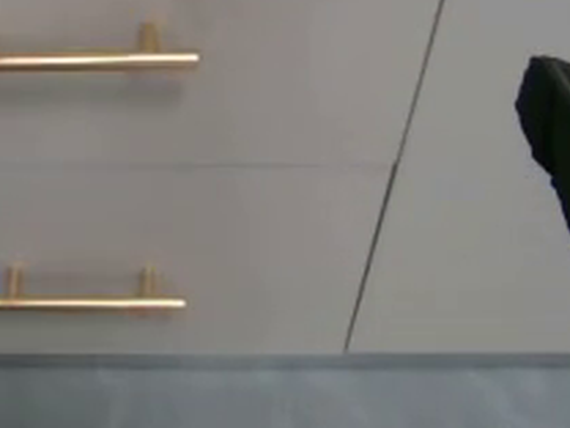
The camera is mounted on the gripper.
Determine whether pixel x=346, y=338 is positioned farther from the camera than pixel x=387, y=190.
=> yes
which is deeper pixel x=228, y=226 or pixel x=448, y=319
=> pixel x=448, y=319
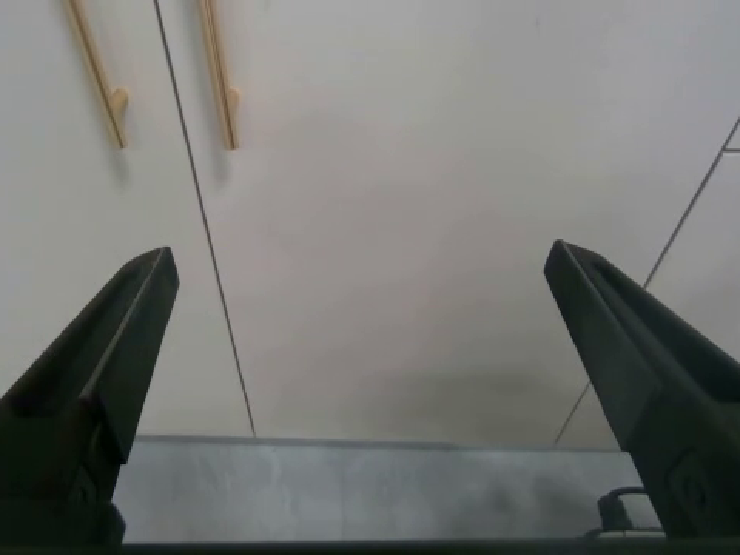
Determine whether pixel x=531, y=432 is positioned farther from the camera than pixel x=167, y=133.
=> yes
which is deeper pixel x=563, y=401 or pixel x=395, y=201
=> pixel x=563, y=401
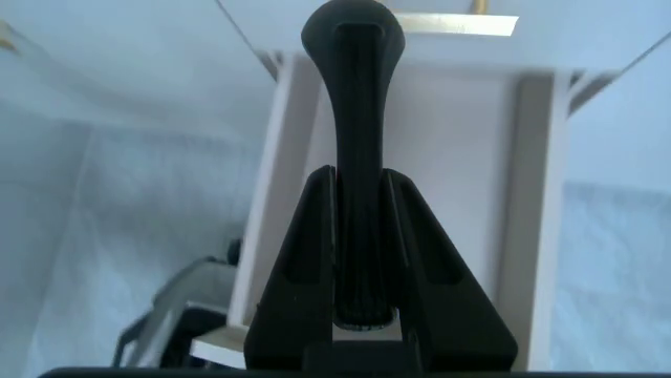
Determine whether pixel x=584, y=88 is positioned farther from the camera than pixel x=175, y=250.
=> no
